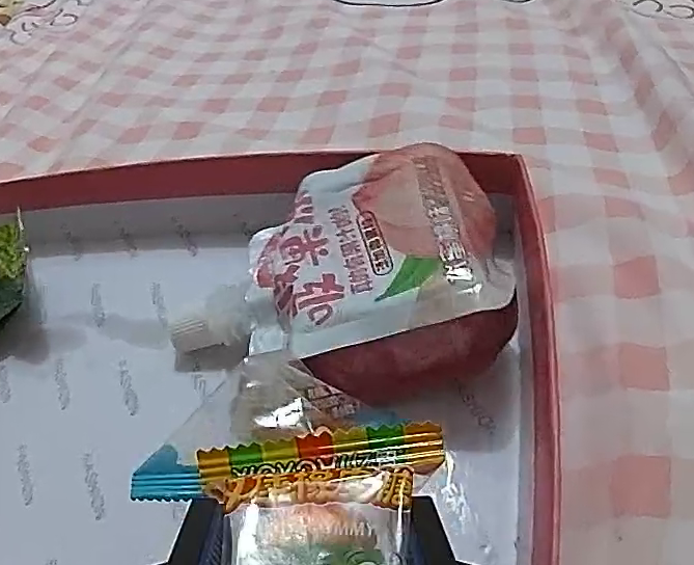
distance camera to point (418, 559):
96 millimetres.
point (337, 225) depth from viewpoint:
180 millimetres.
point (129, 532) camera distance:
155 millimetres.
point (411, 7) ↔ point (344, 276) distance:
340 millimetres.
